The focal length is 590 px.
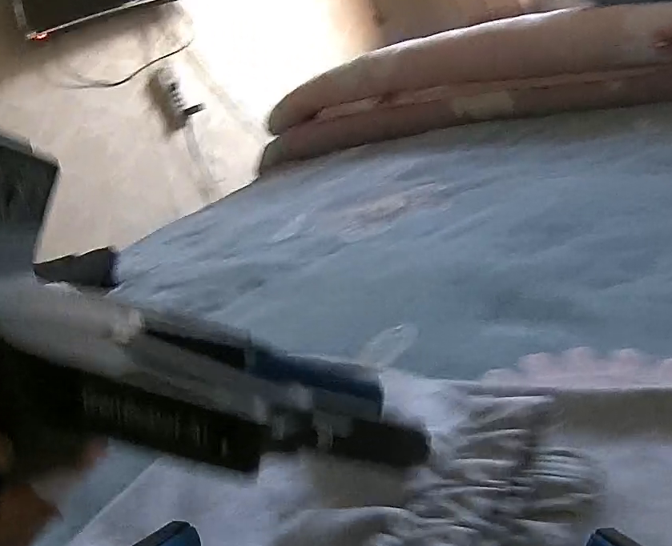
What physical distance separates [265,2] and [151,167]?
80.8cm

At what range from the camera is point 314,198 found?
86.7cm

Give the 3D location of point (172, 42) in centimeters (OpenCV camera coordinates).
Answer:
(-54.9, -78.6, 185.2)

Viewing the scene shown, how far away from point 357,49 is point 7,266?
2427mm

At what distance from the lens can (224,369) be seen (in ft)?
0.582

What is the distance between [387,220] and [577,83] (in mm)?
492

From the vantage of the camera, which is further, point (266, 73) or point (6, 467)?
point (266, 73)

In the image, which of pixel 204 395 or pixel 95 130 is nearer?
pixel 204 395

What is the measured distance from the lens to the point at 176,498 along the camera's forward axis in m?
0.296

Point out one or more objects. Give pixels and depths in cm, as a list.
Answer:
- gathered cuff [480,531]: 18.2 cm

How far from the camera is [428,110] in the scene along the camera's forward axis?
1111mm

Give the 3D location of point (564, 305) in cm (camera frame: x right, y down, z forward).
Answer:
(13.9, 1.7, 34.7)

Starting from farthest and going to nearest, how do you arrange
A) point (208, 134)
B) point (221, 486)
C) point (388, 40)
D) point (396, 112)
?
point (388, 40) → point (208, 134) → point (396, 112) → point (221, 486)

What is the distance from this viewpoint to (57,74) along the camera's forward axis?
62.67 inches

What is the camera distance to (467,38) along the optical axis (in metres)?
1.032

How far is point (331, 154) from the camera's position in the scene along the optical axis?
1269mm

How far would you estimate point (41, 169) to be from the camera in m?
0.178

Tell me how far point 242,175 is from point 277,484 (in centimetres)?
181.3
